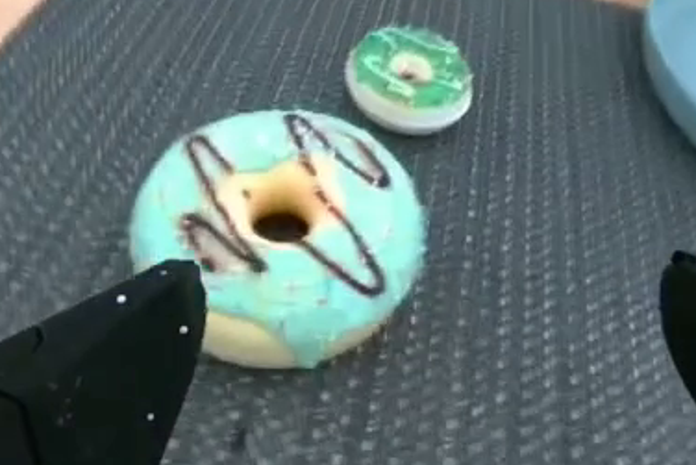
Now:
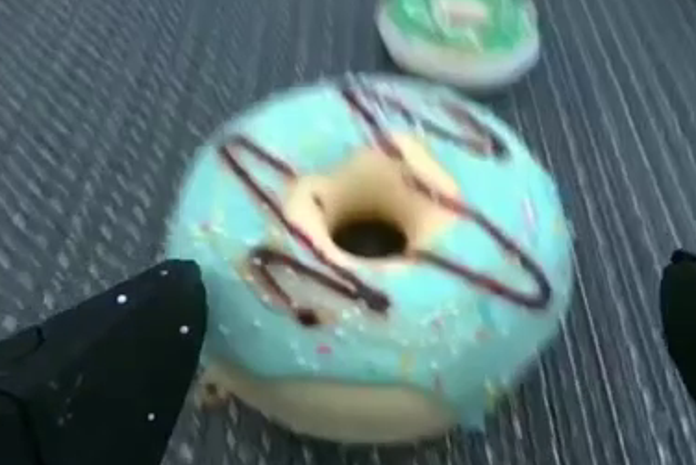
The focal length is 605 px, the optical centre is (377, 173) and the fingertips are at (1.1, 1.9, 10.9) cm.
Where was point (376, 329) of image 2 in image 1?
[250, 282]
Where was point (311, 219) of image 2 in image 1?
[236, 203]
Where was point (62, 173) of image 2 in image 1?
[82, 138]
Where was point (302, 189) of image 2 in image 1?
[234, 182]
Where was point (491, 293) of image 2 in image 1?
[338, 277]
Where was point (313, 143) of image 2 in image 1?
[250, 151]
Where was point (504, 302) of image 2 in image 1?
[345, 285]
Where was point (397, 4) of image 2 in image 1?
[362, 54]
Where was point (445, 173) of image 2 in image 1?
[340, 190]
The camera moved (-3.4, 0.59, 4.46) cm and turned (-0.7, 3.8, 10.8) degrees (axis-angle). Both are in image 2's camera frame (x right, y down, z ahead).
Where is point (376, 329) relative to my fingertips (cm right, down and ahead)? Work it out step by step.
Match in image 1: (250, 282)
Lens distortion: small
Corrected for the turn = (250, 282) rotated by (0.7, -3.8, -10.8) degrees = (231, 302)
Disparity in x = 231 - 376 = -145 px
Pixels from centre = 231 - 377 = -146 px
Depth = (focal length × move right - pixels from centre × move ahead) / disparity = (605 × (-3.4) - (-146) × 4.46) / (-145) = (-2057 - (-651.16)) / (-145) = -1405.84 / (-145) = 9.7 cm
Right of the camera = (x - centre x) × depth / focal length = (376 - 377) × 9.7 / 605 = 0.0 cm
Down from the camera = (y - centre y) × depth / focal length = (329 - 173) × 9.7 / 605 = 2.5 cm
Offset = (right, down, depth) - fingertips = (0.0, 2.5, 9.7) - (1.1, 1.9, 10.9) = (-1.1, 0.6, -1.2) cm
Would the fingertips close on that exact spot? yes
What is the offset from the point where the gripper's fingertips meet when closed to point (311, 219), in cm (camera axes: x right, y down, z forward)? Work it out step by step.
Match in image 1: (236, 203)
Lens distortion: small
Corrected for the turn = (236, 203) rotated by (0.7, -3.8, -10.8) degrees = (201, 226)
Disparity in x = 201 - 311 = -110 px
Pixels from centre = 201 - 377 = -176 px
Depth = (focal length × move right - pixels from centre × move ahead) / disparity = (605 × (-3.4) - (-176) × 4.46) / (-110) = (-2057 - (-784.96)) / (-110) = -1272.04 / (-110) = 11.6 cm
Right of the camera = (x - centre x) × depth / focal length = (311 - 377) × 11.6 / 605 = -1.3 cm
Down from the camera = (y - centre y) × depth / focal length = (219 - 173) × 11.6 / 605 = 0.9 cm
Offset = (right, down, depth) - fingertips = (-1.3, 0.9, 11.6) - (1.1, 1.9, 10.9) = (-2.4, -1.0, 0.7) cm
Would the fingertips close on that exact spot? maybe
